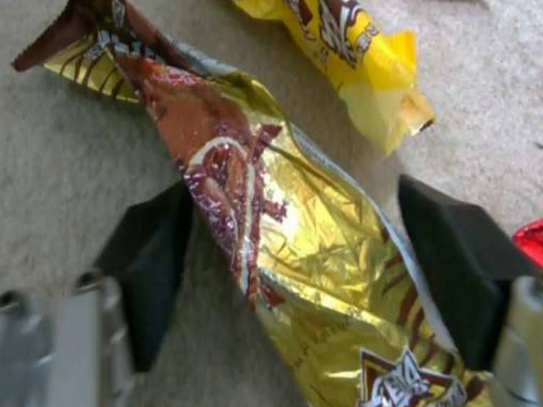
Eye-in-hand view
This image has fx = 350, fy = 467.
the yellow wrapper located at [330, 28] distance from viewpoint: 13.3 centimeters.
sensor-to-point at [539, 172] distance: 18.8 centimeters.
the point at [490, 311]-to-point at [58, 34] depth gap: 5.9 centimeters.
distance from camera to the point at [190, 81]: 12.5 centimeters.
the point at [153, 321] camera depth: 9.1 centimeters.
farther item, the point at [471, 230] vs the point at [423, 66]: The point at [423, 66].
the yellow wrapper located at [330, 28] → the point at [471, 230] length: 7.6 centimeters.
